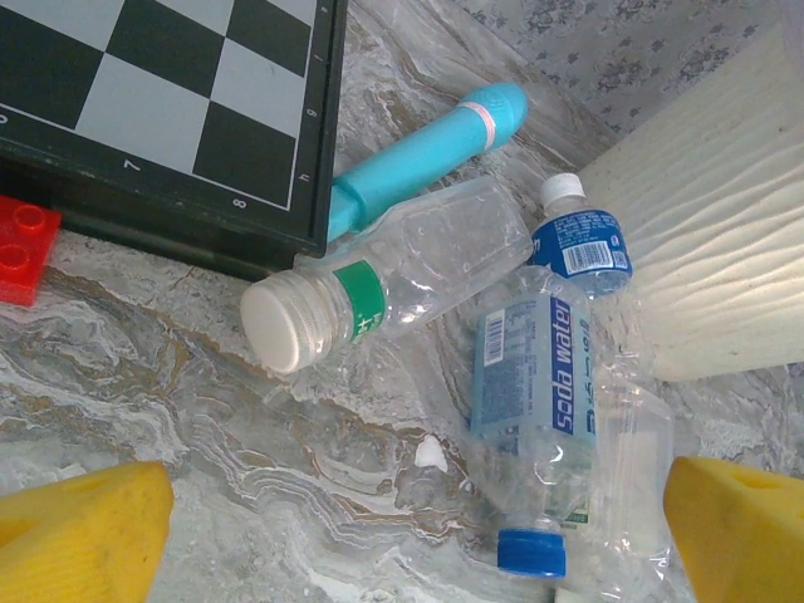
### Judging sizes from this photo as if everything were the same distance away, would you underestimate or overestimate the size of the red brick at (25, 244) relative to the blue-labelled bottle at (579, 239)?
overestimate

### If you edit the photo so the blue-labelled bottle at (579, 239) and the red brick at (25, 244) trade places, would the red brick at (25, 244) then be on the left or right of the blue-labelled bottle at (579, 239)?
right

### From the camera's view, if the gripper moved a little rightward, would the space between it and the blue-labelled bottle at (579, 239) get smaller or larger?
smaller

